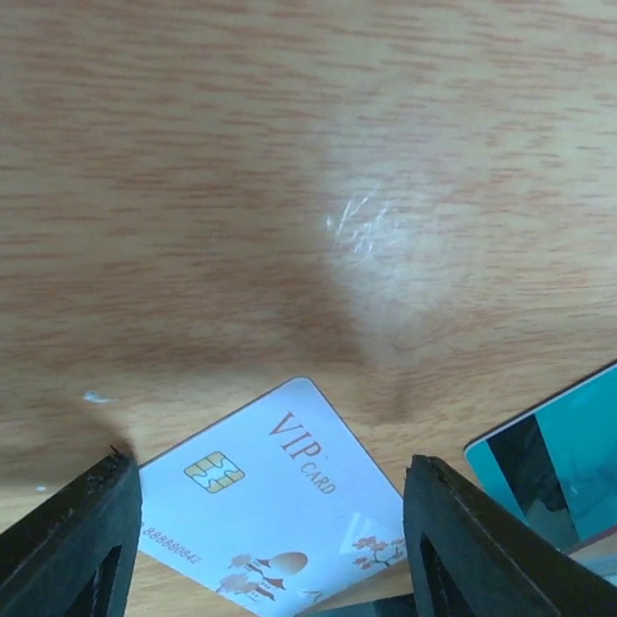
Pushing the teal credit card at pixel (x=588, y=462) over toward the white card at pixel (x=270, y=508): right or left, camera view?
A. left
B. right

A

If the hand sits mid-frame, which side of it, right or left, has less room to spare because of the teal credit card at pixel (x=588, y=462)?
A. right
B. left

A

